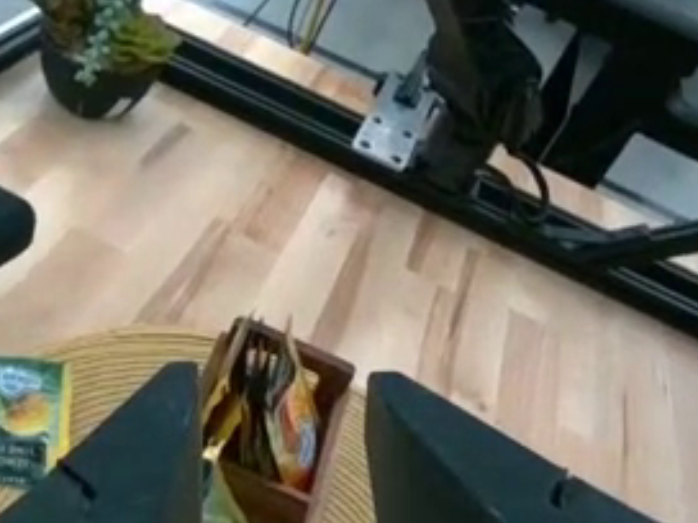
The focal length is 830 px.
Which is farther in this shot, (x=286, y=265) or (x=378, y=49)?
(x=378, y=49)

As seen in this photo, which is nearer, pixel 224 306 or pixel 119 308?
pixel 119 308

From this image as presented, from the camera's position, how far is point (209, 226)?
1.962 feet

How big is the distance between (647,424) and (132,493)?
61.4 cm

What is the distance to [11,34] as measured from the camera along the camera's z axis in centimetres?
64.9

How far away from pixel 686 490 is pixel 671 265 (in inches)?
9.90

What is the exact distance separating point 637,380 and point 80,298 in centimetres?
42.2

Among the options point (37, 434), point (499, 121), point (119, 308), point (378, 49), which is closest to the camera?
point (37, 434)

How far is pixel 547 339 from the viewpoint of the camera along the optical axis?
0.660 meters

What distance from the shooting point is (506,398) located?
589 mm

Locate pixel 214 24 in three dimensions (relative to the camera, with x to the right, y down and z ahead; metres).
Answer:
(-0.138, -0.241, 0.831)

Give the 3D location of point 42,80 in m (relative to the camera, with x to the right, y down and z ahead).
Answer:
(-0.251, -0.149, 0.652)

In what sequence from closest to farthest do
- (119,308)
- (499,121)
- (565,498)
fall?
(565,498) → (119,308) → (499,121)

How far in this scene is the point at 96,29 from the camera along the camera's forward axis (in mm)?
595

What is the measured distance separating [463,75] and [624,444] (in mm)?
289

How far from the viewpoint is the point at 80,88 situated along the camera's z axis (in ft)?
1.995

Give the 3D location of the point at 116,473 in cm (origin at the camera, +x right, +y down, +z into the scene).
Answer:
(-2.1, 1.9, 7.2)

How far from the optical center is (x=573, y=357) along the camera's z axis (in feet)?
2.148

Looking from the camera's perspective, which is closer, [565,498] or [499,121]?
[565,498]

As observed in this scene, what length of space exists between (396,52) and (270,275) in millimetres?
2653

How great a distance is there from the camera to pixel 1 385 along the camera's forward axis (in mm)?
412

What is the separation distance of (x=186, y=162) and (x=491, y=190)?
277mm

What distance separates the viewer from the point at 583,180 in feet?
3.547
